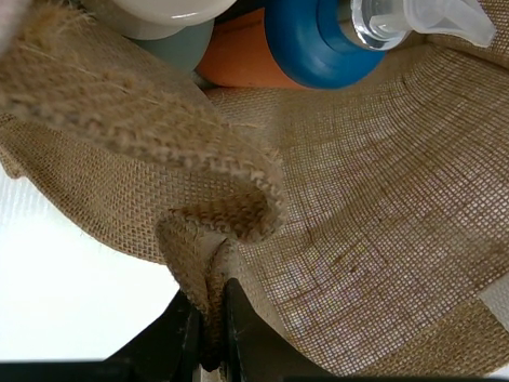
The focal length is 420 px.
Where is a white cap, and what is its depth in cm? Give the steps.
Location: (425, 3)
Endpoints: (370, 2), (484, 12)
Size in pixels = √((484 − 370)² + (12 − 2)²) = 114 px
Actual size ≈ 3.4 cm
Distance = focal length × actual size / size in pixels = 420 × 3.4 / 114 = 12.5 cm
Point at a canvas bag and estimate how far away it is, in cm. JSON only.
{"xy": [374, 211], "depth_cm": 24.3}
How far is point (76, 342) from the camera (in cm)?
32.3
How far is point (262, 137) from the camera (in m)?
0.278
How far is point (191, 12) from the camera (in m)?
0.102
